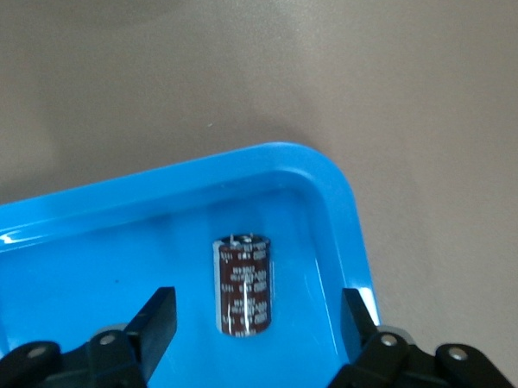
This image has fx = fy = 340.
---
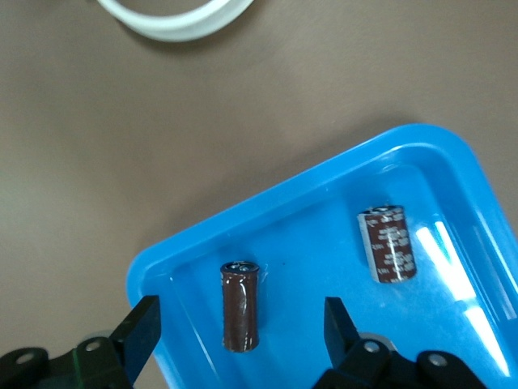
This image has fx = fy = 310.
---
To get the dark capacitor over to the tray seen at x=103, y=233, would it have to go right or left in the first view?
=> Left.
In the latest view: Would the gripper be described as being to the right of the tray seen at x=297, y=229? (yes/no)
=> No.
